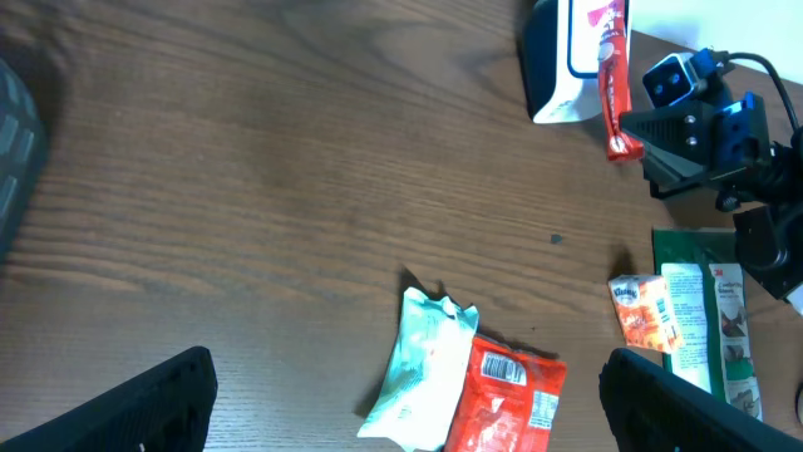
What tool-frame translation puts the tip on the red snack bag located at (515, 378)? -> 99 mm right / 211 mm down / 197 mm forward
